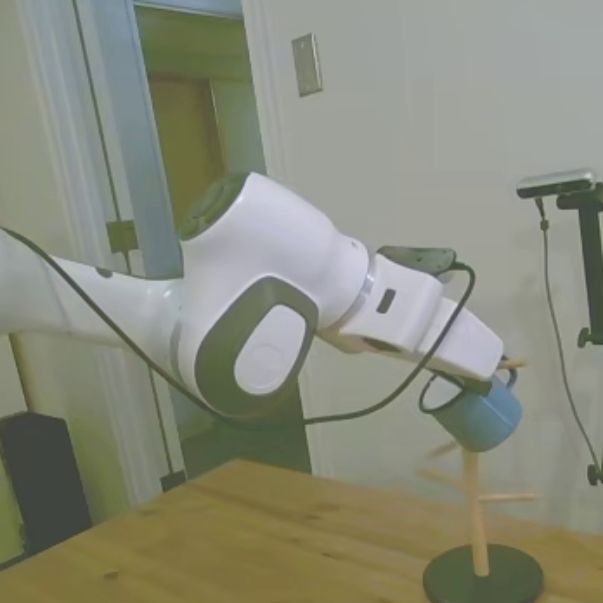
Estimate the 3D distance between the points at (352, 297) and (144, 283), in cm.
18.1
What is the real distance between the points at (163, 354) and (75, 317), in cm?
7.4
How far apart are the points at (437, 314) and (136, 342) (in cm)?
25.4
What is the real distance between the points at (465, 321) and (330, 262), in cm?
11.6
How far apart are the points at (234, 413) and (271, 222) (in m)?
0.143
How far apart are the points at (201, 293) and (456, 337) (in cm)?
19.8
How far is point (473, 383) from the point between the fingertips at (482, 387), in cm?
3.0
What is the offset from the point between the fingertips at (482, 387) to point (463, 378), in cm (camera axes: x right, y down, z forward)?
-2.7, -0.9, -4.1
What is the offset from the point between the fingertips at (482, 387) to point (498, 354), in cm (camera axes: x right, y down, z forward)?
-1.7, -2.8, -14.2
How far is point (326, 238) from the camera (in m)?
0.516
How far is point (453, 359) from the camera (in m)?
0.535
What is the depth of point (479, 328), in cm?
54.2
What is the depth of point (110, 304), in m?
0.551
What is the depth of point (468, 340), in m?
0.538
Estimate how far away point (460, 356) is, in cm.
53.7
